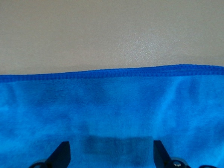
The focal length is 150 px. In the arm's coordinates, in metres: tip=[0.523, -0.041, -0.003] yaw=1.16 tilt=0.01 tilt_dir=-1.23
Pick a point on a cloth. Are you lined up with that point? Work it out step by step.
Cloth: pixel (120, 101)
Going straight down, the gripper lands at: (111, 144)
Gap right in the picture ≈ 0.011 m
Gap up in the picture ≈ 0.050 m
Picture right, in the arm's axes = (cos(yaw), sin(yaw)) = (cos(1.16), sin(1.16)) = (0.399, 0.917)
Picture up, in the arm's axes = (-sin(yaw), cos(yaw)) = (-0.917, 0.399)
Move = gap right * picture right + gap up * picture up = 0.011 * (0.399, 0.917) + 0.050 * (-0.917, 0.399) = (-0.041, 0.030) m
Goal = tip + move = (0.523, -0.041) + (-0.041, 0.030) = (0.482, -0.011) m
Distance to move = sqrt((-0.041)^2 + 0.030^2) = 0.051 m
Lined up (within 0.02 m)? 0.051 >= 0.02, so no
